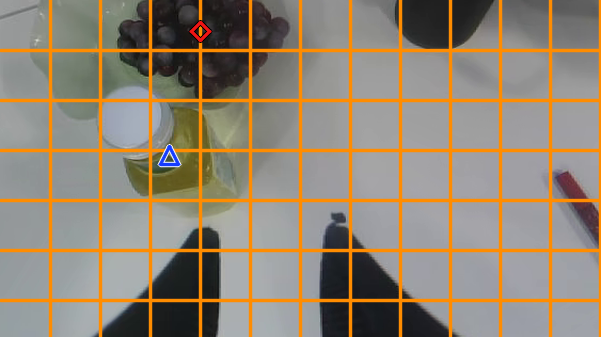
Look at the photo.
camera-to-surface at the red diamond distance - 46 cm
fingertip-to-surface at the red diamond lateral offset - 6 cm to the left
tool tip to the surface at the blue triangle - 21 cm
